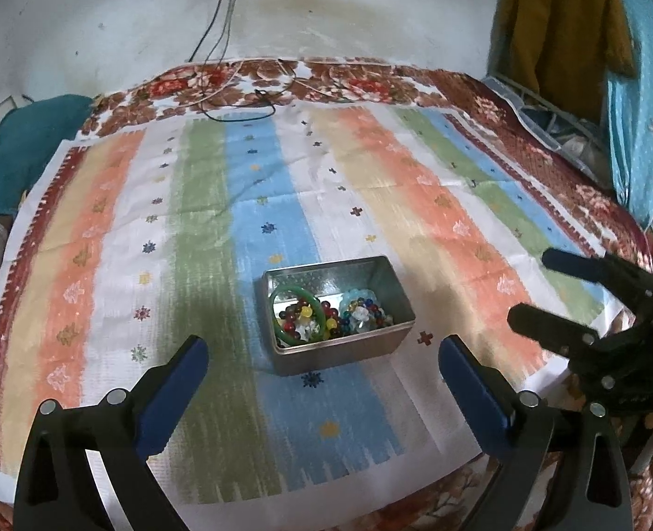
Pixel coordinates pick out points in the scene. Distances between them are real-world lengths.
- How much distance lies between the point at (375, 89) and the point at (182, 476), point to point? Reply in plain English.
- The estimated distance from the point at (182, 476) to the point at (375, 89) is 1.066 m.
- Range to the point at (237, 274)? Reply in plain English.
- The point at (237, 274) appears at a camera distance of 0.358 m.
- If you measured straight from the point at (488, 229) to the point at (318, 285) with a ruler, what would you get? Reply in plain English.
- The estimated distance from the point at (318, 285) to the point at (488, 229) is 0.359 m.
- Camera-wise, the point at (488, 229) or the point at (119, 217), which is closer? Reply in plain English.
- Of the point at (119, 217) and the point at (488, 229), the one nearer the lens is the point at (119, 217).
